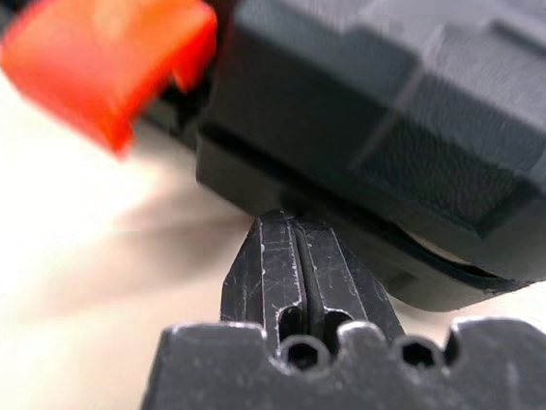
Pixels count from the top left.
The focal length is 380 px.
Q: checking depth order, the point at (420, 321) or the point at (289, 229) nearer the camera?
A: The point at (289, 229).
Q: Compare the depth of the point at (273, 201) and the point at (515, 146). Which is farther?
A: The point at (273, 201).
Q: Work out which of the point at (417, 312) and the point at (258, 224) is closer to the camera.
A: The point at (258, 224).
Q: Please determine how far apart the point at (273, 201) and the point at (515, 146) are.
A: 5 centimetres.
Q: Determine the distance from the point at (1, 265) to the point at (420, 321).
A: 11 centimetres.
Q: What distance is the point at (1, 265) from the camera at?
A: 9 centimetres.
